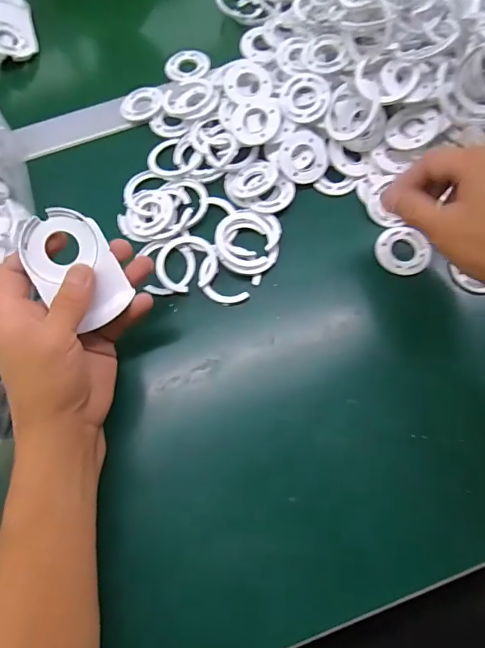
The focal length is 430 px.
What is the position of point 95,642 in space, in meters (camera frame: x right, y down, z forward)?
(-0.090, 0.195, 0.278)

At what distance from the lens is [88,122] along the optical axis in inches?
16.78

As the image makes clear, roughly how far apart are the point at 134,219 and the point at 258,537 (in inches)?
11.29

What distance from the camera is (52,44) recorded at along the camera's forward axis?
872 mm

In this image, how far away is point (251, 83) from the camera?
1.297 ft

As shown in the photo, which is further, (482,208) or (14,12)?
(14,12)

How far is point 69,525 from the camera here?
0.273 meters

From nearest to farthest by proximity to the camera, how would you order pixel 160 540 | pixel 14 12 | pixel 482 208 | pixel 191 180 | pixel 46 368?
pixel 482 208
pixel 46 368
pixel 160 540
pixel 191 180
pixel 14 12

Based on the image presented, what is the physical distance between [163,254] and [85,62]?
803 millimetres

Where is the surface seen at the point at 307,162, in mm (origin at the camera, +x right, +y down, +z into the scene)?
(58, -144, 378)

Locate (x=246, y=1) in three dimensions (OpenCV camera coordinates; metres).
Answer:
(0.004, -0.354, 0.459)

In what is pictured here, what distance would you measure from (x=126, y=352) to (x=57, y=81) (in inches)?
33.60

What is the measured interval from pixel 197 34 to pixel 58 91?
0.334m

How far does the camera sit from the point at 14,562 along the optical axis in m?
0.253

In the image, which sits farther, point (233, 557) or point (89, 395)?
point (233, 557)

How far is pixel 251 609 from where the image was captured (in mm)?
337

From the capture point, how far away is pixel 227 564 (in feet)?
1.143

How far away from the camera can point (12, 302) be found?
290 millimetres

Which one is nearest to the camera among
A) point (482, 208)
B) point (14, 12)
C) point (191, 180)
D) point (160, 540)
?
point (482, 208)

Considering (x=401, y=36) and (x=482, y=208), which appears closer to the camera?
(x=482, y=208)

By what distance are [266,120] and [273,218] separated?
0.283ft

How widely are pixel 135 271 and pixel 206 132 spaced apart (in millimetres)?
170

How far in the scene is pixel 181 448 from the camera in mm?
364
